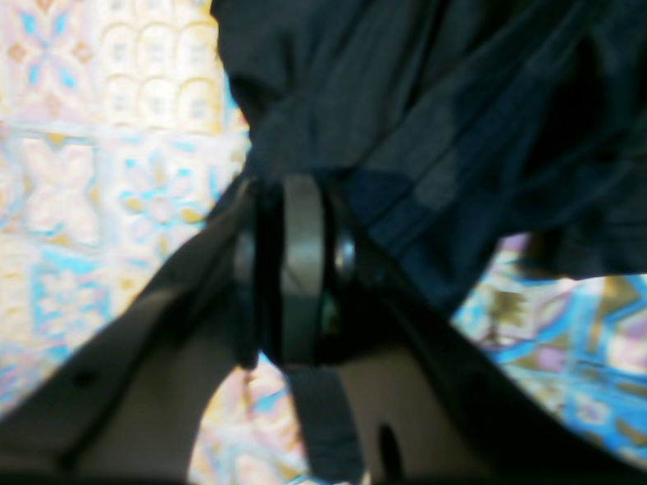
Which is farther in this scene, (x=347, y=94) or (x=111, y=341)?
(x=347, y=94)

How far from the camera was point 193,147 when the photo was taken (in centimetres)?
25.1

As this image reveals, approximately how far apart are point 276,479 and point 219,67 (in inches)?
9.57

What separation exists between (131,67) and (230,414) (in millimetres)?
220

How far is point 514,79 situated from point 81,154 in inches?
10.23

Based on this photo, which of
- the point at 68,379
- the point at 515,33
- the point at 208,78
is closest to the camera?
the point at 68,379

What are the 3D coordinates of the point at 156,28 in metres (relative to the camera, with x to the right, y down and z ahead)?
(-0.095, -0.122, 0.245)

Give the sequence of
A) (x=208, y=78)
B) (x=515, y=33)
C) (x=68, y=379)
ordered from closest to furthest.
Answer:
(x=68, y=379)
(x=515, y=33)
(x=208, y=78)

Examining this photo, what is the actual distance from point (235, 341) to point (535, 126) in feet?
0.49

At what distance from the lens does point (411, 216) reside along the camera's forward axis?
0.20m

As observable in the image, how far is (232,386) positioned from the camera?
269 mm

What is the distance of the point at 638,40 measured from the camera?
0.533ft

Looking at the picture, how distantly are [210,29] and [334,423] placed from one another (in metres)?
0.22

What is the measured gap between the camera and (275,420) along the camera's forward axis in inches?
10.33

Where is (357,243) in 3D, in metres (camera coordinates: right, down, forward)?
(0.007, 0.000, 0.089)

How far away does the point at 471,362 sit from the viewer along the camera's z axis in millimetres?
65

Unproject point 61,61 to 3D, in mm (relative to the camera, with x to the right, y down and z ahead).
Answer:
(-172, -119, 278)

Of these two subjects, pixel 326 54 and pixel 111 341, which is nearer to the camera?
pixel 111 341

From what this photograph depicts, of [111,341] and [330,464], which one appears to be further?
[330,464]

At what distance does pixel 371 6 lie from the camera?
199 mm

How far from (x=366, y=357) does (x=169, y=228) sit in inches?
8.35

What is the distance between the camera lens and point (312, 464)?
25.7cm

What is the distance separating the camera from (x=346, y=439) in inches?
9.62
